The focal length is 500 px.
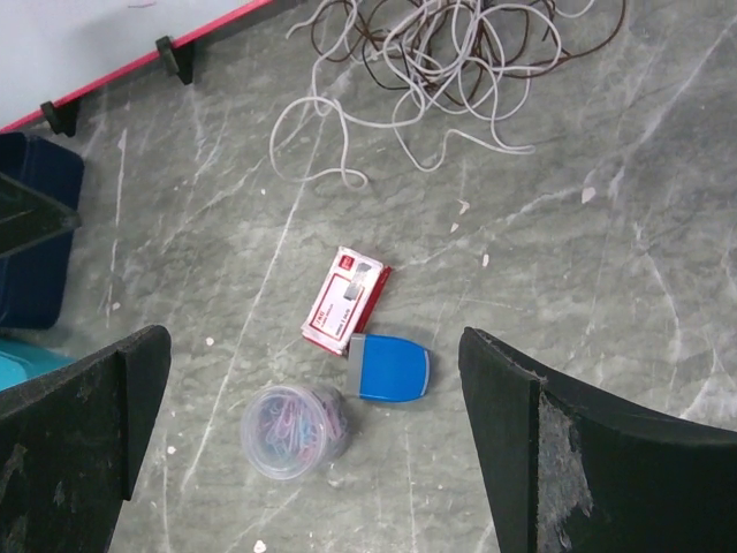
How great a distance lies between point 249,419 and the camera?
1.064 ft

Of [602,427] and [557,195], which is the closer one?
[602,427]

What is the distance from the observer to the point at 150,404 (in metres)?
0.129

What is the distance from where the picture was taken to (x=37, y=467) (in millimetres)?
78

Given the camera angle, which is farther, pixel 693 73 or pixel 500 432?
pixel 693 73

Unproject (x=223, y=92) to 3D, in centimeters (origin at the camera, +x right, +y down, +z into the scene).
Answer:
(-13.1, -16.6, 44.0)

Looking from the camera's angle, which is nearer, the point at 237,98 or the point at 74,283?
the point at 237,98

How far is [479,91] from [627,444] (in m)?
0.336

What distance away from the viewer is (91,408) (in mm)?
96

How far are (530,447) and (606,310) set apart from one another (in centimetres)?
24.4

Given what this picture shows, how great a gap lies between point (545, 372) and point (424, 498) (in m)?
0.260

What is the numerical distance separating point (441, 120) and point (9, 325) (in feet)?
1.361

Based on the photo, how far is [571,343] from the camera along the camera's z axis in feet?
1.041

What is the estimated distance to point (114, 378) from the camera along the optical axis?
10.7cm

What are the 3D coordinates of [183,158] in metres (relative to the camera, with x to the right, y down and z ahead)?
(-0.169, -0.108, 0.444)

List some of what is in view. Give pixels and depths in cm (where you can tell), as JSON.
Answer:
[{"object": "red-and-white box", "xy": [347, 300], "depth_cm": 35.3}, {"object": "cables", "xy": [433, 59]}]

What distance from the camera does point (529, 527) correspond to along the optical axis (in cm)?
9.9

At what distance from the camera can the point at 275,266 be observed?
395 millimetres
